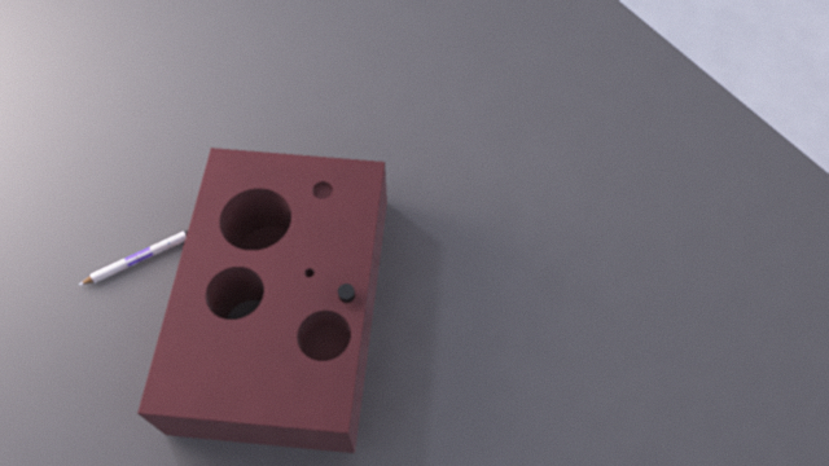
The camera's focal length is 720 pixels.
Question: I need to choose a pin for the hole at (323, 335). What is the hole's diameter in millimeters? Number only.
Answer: 38

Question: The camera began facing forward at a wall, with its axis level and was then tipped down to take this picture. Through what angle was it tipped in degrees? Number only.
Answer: 62

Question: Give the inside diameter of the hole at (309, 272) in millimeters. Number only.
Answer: 8

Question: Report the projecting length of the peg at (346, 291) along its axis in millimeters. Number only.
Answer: 8

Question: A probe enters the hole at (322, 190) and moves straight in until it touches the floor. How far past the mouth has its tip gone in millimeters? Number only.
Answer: 5

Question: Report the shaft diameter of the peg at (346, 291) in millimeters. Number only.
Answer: 12

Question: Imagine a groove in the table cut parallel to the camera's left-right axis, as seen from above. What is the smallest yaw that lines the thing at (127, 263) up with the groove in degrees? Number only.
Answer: 30

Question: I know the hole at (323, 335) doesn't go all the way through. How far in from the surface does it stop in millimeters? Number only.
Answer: 28

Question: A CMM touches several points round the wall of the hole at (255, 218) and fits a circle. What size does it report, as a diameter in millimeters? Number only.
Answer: 55

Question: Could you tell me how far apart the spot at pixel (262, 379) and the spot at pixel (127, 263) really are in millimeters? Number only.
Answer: 184

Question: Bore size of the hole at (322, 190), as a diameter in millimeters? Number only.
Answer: 16

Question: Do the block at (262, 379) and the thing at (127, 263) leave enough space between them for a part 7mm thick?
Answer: Yes.

